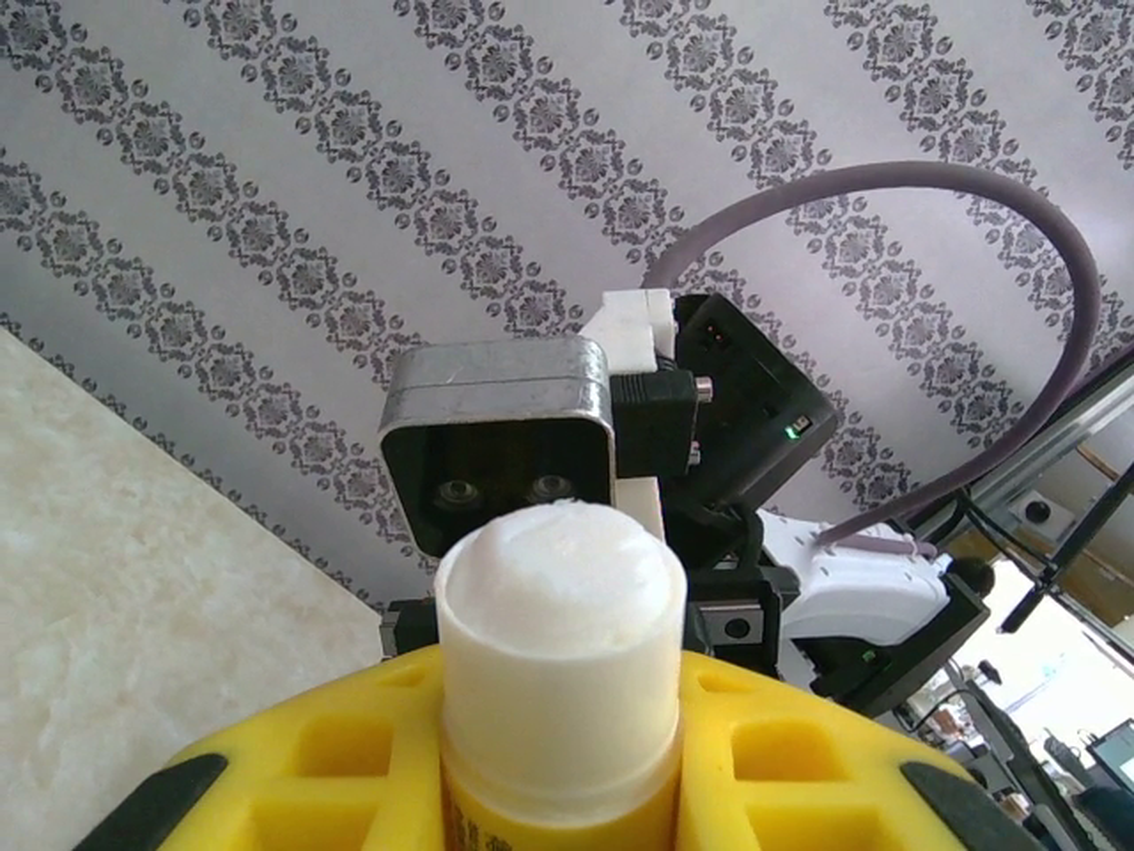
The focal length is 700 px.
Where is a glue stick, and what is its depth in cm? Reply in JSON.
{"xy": [560, 598], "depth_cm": 5.9}
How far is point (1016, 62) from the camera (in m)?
0.626
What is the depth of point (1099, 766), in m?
2.698
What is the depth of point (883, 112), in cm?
63.8
